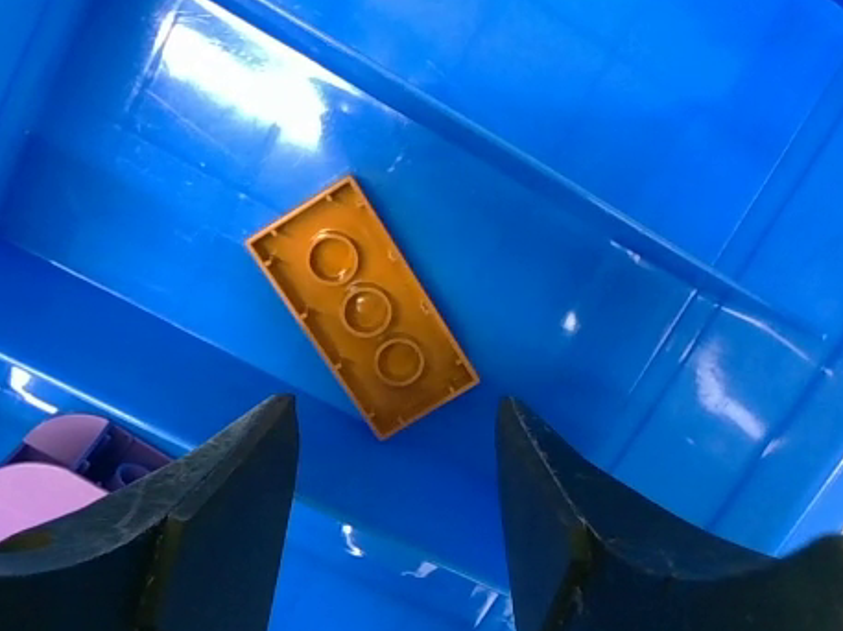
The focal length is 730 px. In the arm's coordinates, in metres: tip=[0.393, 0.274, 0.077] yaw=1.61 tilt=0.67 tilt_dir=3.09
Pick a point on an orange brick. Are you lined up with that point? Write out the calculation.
Orange brick: at (362, 309)
Where the gripper would land if it went straight down: (388, 360)
Error right in the picture ≈ -0.007 m
Error up in the picture ≈ 0.014 m
Picture right, in the arm's axes = (cos(yaw), sin(yaw)) = (cos(1.61), sin(1.61)) = (-0.039, 0.999)
Picture up, in the arm's axes = (-sin(yaw), cos(yaw)) = (-0.999, -0.039)
Move = error right * picture right + error up * picture up = -0.007 * (-0.039, 0.999) + 0.014 * (-0.999, -0.039) = (-0.014, -0.008) m
Goal = tip + move = (0.393, 0.274) + (-0.014, -0.008) = (0.379, 0.266) m
Length of the move = sqrt((-0.014)^2 + (-0.008)^2) = 0.016 m
Lined up (within 0.02 m)? 0.016 < 0.02, so yes
